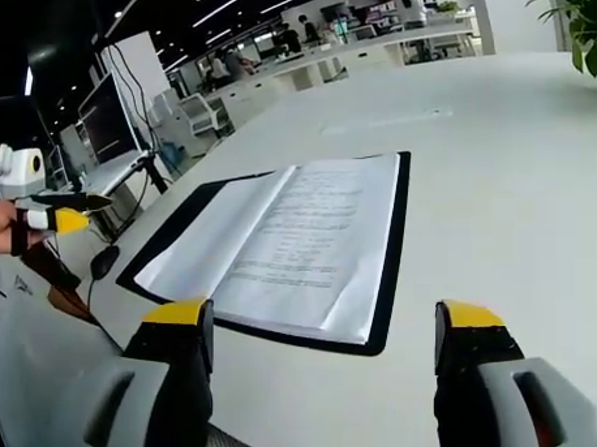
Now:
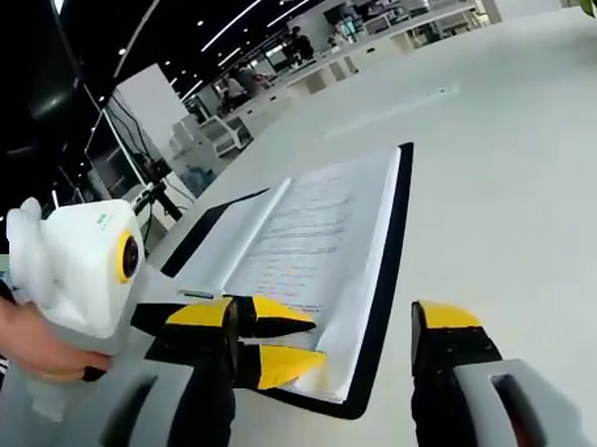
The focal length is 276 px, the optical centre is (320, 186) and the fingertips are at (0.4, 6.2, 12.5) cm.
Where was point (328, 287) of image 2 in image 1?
[344, 255]
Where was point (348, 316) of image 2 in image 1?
[365, 278]
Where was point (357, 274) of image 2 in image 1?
[371, 249]
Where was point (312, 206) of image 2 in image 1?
[323, 191]
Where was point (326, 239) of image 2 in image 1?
[338, 219]
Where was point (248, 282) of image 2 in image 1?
[264, 248]
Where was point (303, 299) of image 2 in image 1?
[320, 263]
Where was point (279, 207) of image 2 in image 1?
[288, 189]
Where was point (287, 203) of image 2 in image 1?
[296, 186]
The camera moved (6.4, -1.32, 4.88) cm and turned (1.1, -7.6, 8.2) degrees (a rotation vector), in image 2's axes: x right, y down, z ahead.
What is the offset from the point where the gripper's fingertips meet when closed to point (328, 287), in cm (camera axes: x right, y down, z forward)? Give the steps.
In image 1: (344, 255)
Lens distortion: small
Corrected for the turn = (344, 255) rotated by (-1.1, 7.6, -8.2) degrees = (392, 255)
Parallax in x = 392 - 328 = 64 px
Pixels from centre = 392 - 320 = 72 px
Depth = (focal length * move right - pixels from centre * move ahead) / parallax = (276 * 6.4 - 72 * 4.88) / 64 = (1766.4 - 351.36) / 64 = 1415.04 / 64 = 22.1 cm
Right of the camera: about 0.7 cm
Down from the camera: about 8.5 cm
Offset = (right, down, depth) - fingertips = (0.7, 8.5, 22.1) - (0.4, 6.2, 12.5) = (0.3, 2.3, 9.6) cm
Would closing now pinch that exact spot? no
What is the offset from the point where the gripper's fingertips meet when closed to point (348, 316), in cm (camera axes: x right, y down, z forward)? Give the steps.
In image 1: (365, 278)
Lens distortion: small
Corrected for the turn = (365, 278) rotated by (-1.1, 7.6, -8.2) degrees = (418, 277)
Parallax in x = 418 - 348 = 70 px
Pixels from centre = 418 - 320 = 98 px
Depth = (focal length * move right - pixels from centre * move ahead) / parallax = (276 * 6.4 - 98 * 4.88) / 70 = (1766.4 - 478.24) / 70 = 1288.16 / 70 = 18.4 cm
Right of the camera: about 2.1 cm
Down from the camera: about 9.4 cm
Offset = (right, down, depth) - fingertips = (2.1, 9.4, 18.4) - (0.4, 6.2, 12.5) = (1.7, 3.2, 5.9) cm
Would closing now pinch that exact spot? no
